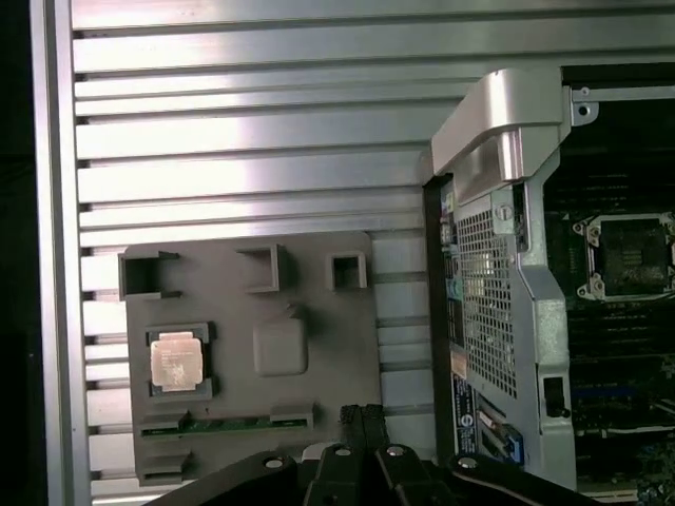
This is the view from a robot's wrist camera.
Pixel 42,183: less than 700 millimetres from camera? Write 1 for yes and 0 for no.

1

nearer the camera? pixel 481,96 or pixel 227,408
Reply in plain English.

For pixel 481,96 versus pixel 227,408, closer to the camera is pixel 481,96.

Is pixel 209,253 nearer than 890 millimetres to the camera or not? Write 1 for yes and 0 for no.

1

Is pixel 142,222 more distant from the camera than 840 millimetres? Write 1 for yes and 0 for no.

0

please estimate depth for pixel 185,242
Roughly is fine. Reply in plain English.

The camera is separated from pixel 185,242 by 370 millimetres.

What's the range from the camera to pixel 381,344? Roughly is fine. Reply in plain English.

Pixel 381,344 is at a depth of 375 millimetres.

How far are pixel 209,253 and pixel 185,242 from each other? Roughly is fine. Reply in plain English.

The actual distance between pixel 209,253 and pixel 185,242 is close to 24 millimetres.

